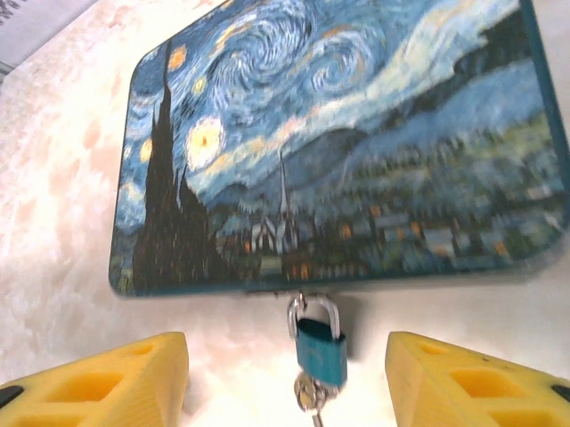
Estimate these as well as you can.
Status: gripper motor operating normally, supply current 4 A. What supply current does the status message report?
It reports 4 A.
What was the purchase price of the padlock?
The price of the padlock cannot be determined from the photo.
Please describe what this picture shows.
The picture shows a rounded rectangular object decorated with a swirling night-sky painting, with a small padlock beside it on a pale surface and two gripper fingers at the lower edge.
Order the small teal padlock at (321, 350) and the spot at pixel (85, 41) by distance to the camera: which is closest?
small teal padlock at (321, 350)
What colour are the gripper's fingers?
The gripper's fingers are yellow.
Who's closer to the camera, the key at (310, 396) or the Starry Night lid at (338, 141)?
Starry Night lid
